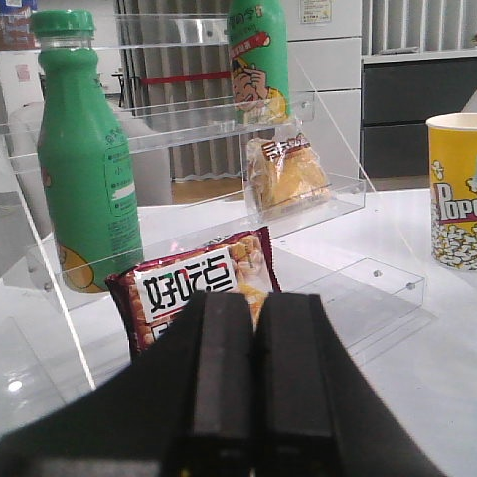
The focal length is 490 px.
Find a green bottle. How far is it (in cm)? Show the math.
Location: (82, 143)
Edges: (39, 157), (127, 141)
Size in pixels = √((127 - 39)² + (157 - 141)²) = 89 px
Actual size ≈ 6.3 cm
Distance from the camera = focal length · actual size / size in pixels = 490 · 6.3 / 89 = 34.7 cm
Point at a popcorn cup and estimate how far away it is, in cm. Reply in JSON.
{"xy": [467, 238], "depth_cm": 58.1}
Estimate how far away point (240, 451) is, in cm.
7.2
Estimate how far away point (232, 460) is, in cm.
7.2
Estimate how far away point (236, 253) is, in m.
0.394
